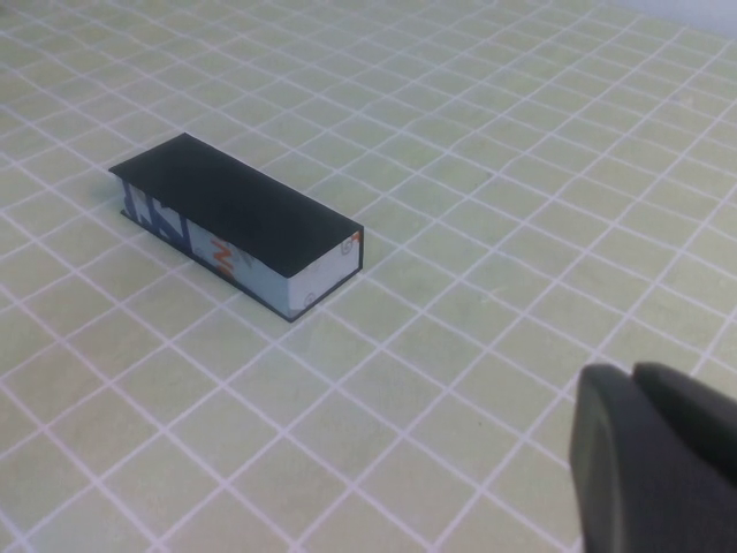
As for the point at (697, 16) and the point at (703, 376), the farther away is the point at (697, 16).
The point at (78, 122) lies at a distance from the point at (234, 447) of about 15.0 inches.
The camera sees the point at (403, 53) at a depth of 29.5 inches.
The segment joining the point at (697, 16) and the point at (462, 304) has a length of 22.3 inches.
Comparing how far the point at (78, 122) and the point at (462, 304) are from the camera, the farther is the point at (78, 122).
